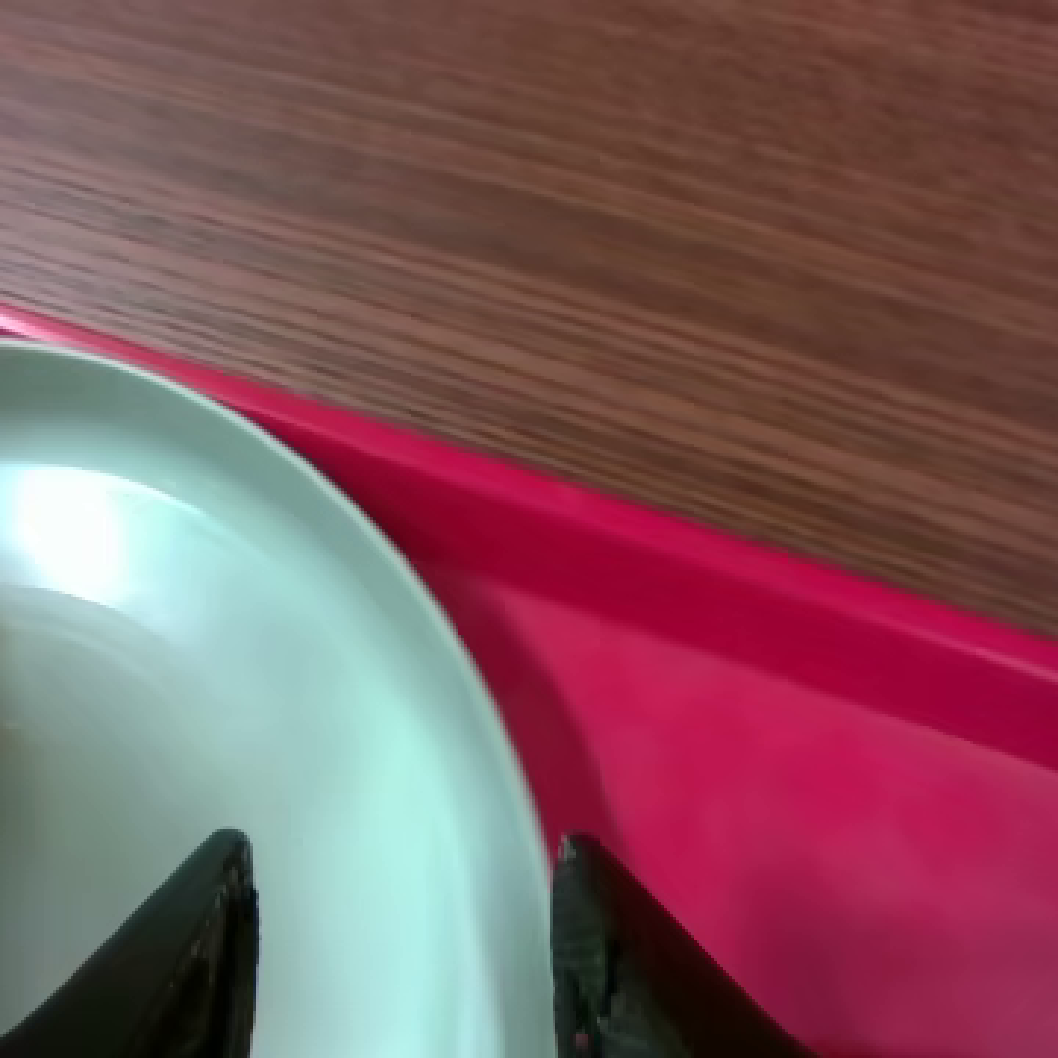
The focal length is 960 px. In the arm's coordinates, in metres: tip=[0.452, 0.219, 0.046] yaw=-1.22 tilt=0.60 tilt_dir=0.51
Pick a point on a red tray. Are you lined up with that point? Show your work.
Red tray: at (994, 847)
Where the gripper would land if lowered vertically: (433, 820)
Gap right in the image ≈ 0.078 m
Gap up in the image ≈ -0.003 m
Image right, in the arm's axes = (cos(yaw), sin(yaw)) = (cos(-1.22), sin(-1.22)) = (0.344, -0.939)
Image up, in the arm's axes = (-sin(yaw), cos(yaw)) = (0.939, 0.344)
Move = gap right · image right + gap up · image up = 0.078 · (0.344, -0.939) + (-0.003) · (0.939, 0.344) = (0.024, -0.074) m
Goal = tip + move = (0.452, 0.219) + (0.024, -0.074) = (0.476, 0.145) m
Distance to move = √(0.024² + (-0.074)²) = 0.078 m
Lined up (within 0.02 m)? 0.078 ≥ 0.02, so no
